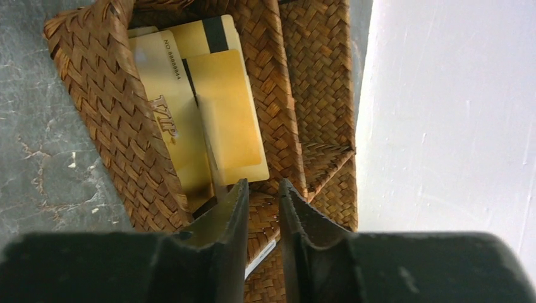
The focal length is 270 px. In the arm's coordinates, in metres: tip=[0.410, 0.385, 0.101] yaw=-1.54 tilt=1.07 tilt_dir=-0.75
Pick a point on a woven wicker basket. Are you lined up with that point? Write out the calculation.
Woven wicker basket: pixel (120, 120)
Spot straight below the gripper: (186, 163)
Offset right in the picture: about -0.055 m
Offset up in the picture: about 0.037 m
Picture right, in the arm's axes = (cos(yaw), sin(yaw)) = (cos(-1.54), sin(-1.54)) = (0.031, -1.000)
Picture up, in the arm's axes = (-sin(yaw), cos(yaw)) = (1.000, 0.031)
Move = offset right * picture right + offset up * picture up = -0.055 * (0.031, -1.000) + 0.037 * (1.000, 0.031) = (0.035, 0.056) m
Target = tip + move = (0.410, 0.385) + (0.035, 0.056) = (0.445, 0.441) m
Length of the move = sqrt(0.035^2 + 0.056^2) = 0.066 m
Lined up (within 0.02 m)? 0.066 >= 0.02, so no
